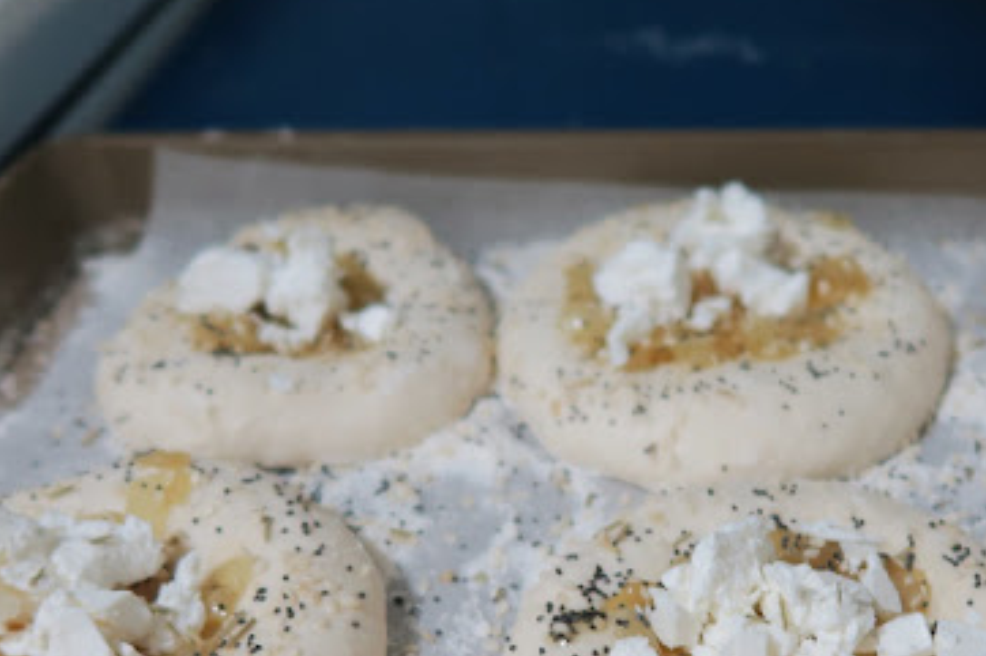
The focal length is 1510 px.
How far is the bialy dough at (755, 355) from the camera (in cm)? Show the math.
Edge pixels: (497, 358), (952, 327)
Physical size ≈ 11.6 cm
Size in pixels = sqrt((952 - 497)^2 + (358 - 327)^2) = 456 px
Distance = focal length * physical size / size in pixels = 1510 * 11.6 / 456 = 38.4 cm
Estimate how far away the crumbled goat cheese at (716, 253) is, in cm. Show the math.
Edge pixels: (604, 336), (810, 276)
Physical size ≈ 5.7 cm
Size in pixels = sqrt((810 - 604)^2 + (336 - 276)^2) = 215 px
Distance = focal length * physical size / size in pixels = 1510 * 5.7 / 215 = 40.0 cm
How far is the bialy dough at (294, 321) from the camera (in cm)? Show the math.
Edge pixels: (94, 371), (494, 341)
Physical size ≈ 10.3 cm
Size in pixels = sqrt((494 - 94)^2 + (371 - 341)^2) = 401 px
Distance = focal length * physical size / size in pixels = 1510 * 10.3 / 401 = 38.8 cm
